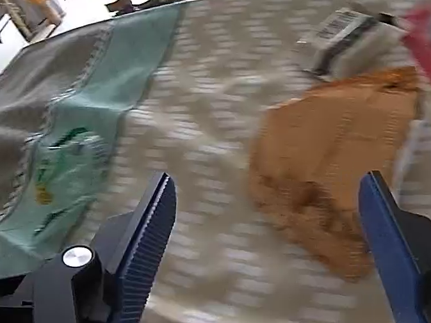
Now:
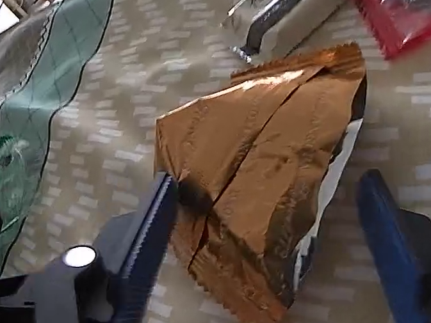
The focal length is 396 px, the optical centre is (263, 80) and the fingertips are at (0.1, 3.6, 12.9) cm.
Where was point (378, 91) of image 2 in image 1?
[427, 102]
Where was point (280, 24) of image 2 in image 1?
[347, 53]
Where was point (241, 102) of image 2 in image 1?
[335, 102]
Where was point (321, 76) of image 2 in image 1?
[388, 88]
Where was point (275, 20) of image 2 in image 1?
[341, 49]
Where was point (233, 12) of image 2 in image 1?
[304, 41]
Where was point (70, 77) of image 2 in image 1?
[135, 84]
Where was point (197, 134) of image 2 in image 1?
[307, 121]
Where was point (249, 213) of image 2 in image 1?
[345, 183]
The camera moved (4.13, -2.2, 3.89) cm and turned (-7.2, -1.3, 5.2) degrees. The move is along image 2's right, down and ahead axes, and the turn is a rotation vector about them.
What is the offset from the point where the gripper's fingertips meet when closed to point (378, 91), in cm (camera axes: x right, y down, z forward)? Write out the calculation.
Same point in image 1: (427, 102)
Lens distortion: too large to triangulate
Depth by eye ≈ 13.6 cm
Right of the camera ≈ 4.1 cm
Down from the camera ≈ 0.4 cm
From the fingertips = (right, down, depth) - fingertips = (4.1, 0.4, 13.6) - (0.1, 3.6, 12.9) = (4.0, -3.2, 0.7) cm
Between the fingers? no
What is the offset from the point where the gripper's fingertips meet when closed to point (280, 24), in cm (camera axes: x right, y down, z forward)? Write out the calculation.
Same point in image 1: (347, 53)
Lens distortion: small
Without the rotation = (347, 53) rotated by (7.2, 1.3, -5.2) degrees = (353, -6)
Parallax in x = 353 - 280 = 73 px
Pixels from centre = 353 - 263 = 90 px
Depth = (focal length · move right - pixels from centre · move ahead) / parallax = (396 · 4.13 - 90 · 3.89) / 73 = (1635.48 - 350.1) / 73 = 1285.38 / 73 = 17.6 cm
Right of the camera = (x - centre x) · depth / focal length = (280 - 263) · 17.6 / 396 = 0.8 cm
Down from the camera = (y - centre y) · depth / focal length = (24 - 80) · 17.6 / 396 = -2.5 cm
From the fingertips = (right, down, depth) - fingertips = (0.8, -2.5, 17.6) - (0.1, 3.6, 12.9) = (0.7, -6.1, 4.7) cm
Between the fingers? no
